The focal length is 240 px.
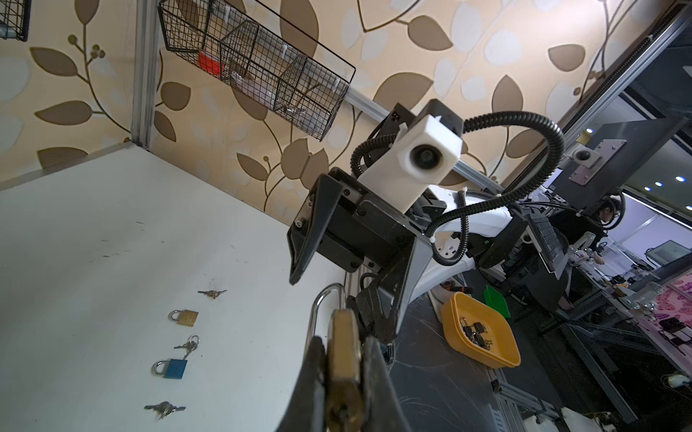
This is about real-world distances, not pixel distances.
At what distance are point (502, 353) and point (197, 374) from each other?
0.855 metres

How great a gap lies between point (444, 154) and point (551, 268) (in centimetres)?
66.7

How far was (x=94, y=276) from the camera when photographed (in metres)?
0.423

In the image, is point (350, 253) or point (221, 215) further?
point (221, 215)

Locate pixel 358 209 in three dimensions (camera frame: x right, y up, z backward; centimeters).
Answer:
(1.0, 0.5, -20.3)

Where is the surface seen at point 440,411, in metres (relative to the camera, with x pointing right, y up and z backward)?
(0.221, -0.426, -0.562)

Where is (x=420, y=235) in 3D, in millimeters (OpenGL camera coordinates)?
(64, -15, -206)

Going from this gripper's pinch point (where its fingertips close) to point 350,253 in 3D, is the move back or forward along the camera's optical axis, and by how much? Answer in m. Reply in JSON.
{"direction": "forward", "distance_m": 0.125}

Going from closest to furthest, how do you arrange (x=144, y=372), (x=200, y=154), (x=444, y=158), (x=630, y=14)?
(x=444, y=158)
(x=144, y=372)
(x=630, y=14)
(x=200, y=154)

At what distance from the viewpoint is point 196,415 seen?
0.361m

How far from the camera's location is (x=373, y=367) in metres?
0.072

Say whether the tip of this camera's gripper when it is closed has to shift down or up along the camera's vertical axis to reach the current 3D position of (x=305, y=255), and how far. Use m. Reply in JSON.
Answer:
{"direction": "up", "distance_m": 0.027}

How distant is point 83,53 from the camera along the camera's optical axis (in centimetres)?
50.7

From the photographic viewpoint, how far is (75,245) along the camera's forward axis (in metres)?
0.441

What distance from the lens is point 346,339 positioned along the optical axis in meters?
0.081

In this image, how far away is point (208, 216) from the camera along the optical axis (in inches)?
25.17

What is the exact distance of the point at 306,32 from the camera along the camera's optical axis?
577mm

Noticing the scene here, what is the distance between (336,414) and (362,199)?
0.501 ft

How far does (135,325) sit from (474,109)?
2.733 feet

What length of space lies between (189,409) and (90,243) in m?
0.347

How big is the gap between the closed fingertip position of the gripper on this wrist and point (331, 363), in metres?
0.023

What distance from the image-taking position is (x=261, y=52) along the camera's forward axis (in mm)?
586

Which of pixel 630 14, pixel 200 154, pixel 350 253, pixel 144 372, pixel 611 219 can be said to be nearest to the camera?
pixel 350 253

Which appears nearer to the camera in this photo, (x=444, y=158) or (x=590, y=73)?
(x=444, y=158)

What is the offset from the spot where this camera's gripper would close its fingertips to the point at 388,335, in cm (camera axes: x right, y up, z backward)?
(2.8, -2.1, -6.2)

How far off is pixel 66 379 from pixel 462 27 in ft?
2.979

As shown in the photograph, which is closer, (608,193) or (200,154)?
(608,193)
